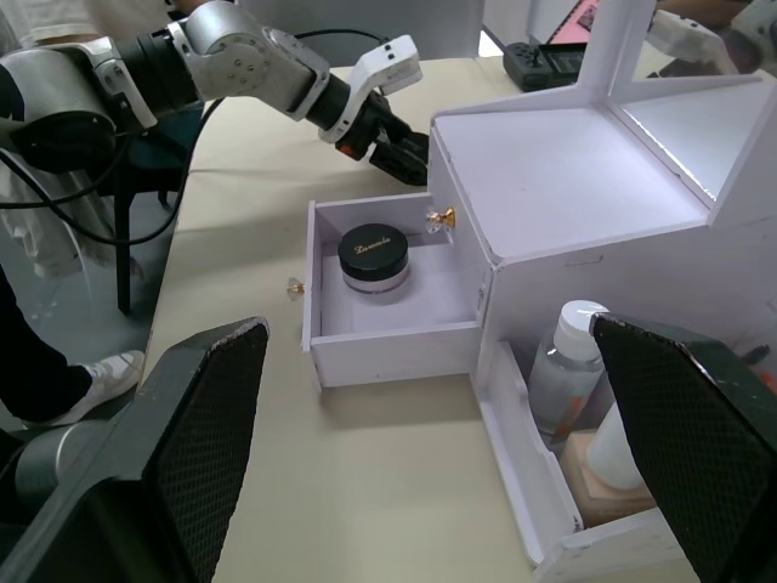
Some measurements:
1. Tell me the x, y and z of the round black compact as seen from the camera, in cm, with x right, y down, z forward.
(-1.3, -2.8, 35.9)
